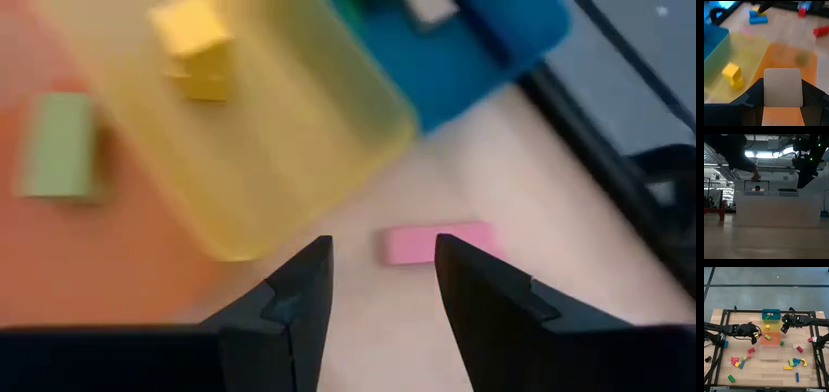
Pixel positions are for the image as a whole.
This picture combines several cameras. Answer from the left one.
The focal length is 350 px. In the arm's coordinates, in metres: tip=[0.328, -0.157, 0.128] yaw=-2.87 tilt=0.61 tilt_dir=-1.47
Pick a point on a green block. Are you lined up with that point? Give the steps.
Green block: pixel (60, 145)
Where the gripper would land if it went straight down: (339, 269)
Gap right in the image: about -0.161 m
Gap up in the image: about 0.064 m
Image right, in the arm's axes = (cos(yaw), sin(yaw)) = (cos(-2.87), sin(-2.87)) = (-0.963, -0.268)
Image up, in the arm's axes = (-sin(yaw), cos(yaw)) = (0.268, -0.963)
Move = gap right * image right + gap up * image up = -0.161 * (-0.963, -0.268) + 0.064 * (0.268, -0.963) = (0.172, -0.018) m
Target = tip + move = (0.328, -0.157) + (0.172, -0.018) = (0.500, -0.175) m
Distance to move = sqrt(0.172^2 + (-0.018)^2) = 0.173 m
Lined up (within 0.02 m)? 0.173 >= 0.02, so no
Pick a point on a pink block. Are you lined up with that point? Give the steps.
Pink block: pixel (411, 245)
Where the gripper would land if it went straight down: (339, 269)
Gap right in the image: about 0.047 m
Gap up in the image: about 0.016 m
Image right, in the arm's axes = (cos(yaw), sin(yaw)) = (cos(-2.87), sin(-2.87)) = (-0.963, -0.268)
Image up, in the arm's axes = (-sin(yaw), cos(yaw)) = (0.268, -0.963)
Move = gap right * image right + gap up * image up = 0.047 * (-0.963, -0.268) + 0.016 * (0.268, -0.963) = (-0.041, -0.028) m
Target = tip + move = (0.328, -0.157) + (-0.041, -0.028) = (0.287, -0.185) m
Distance to move = sqrt((-0.041)^2 + (-0.028)^2) = 0.050 m
Lined up (within 0.02 m)? 0.050 >= 0.02, so no
